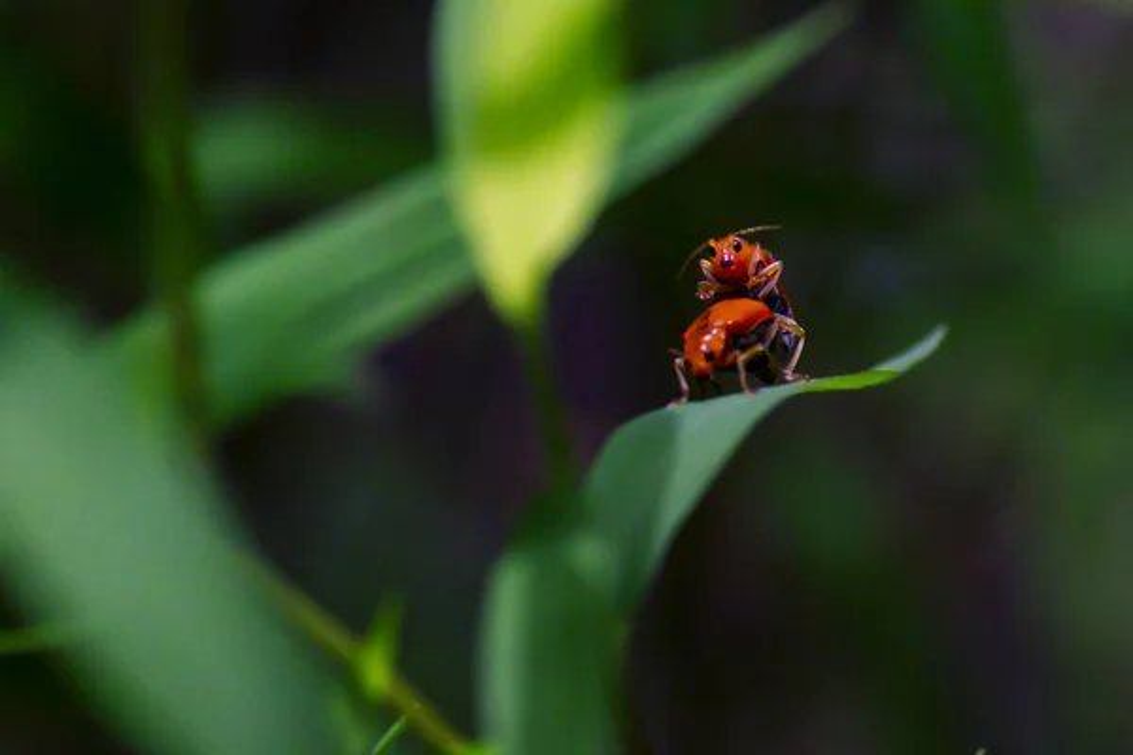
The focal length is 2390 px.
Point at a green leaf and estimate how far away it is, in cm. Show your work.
Pixel: (688, 465)
Edges: (597, 529), (941, 329)
Size in the image = √((941 − 597)² + (529 − 329)²) = 398 px
Physical size ≈ 2.1 cm
Depth = focal length × physical size / size in the image = 2390 × 2.1 / 398 = 12.6 cm
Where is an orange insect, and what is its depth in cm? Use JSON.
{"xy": [750, 282], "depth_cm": 14.3}
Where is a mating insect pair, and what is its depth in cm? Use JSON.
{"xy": [741, 318], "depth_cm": 13.6}
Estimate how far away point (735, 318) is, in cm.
13.6
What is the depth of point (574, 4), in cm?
12.7
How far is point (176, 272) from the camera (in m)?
0.157
